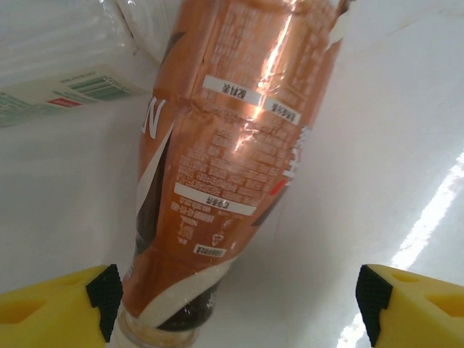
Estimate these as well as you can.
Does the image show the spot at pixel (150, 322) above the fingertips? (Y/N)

N.

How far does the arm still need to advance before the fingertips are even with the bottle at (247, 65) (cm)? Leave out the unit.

0.9

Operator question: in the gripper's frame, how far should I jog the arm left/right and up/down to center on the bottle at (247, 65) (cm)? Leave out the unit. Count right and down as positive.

(0.2, -6.5)

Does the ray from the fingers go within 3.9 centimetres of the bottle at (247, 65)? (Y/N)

N.

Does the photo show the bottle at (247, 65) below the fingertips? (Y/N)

N.

